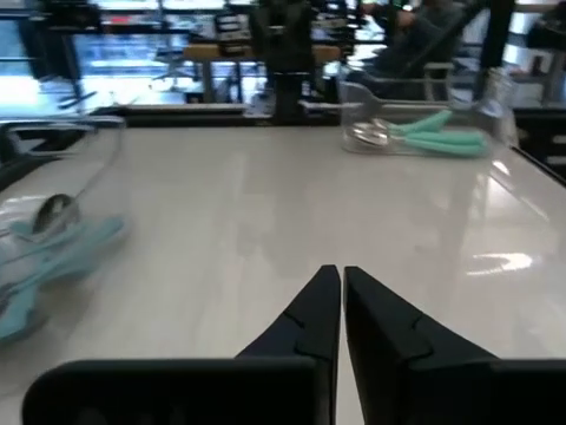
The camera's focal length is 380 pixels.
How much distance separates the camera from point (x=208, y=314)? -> about 0.303 m
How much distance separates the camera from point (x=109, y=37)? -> about 3.355 m
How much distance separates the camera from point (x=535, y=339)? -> about 0.265 m
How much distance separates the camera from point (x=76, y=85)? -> about 3.482 m
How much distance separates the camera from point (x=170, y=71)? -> about 3.495 m
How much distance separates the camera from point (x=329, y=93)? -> about 0.717 m
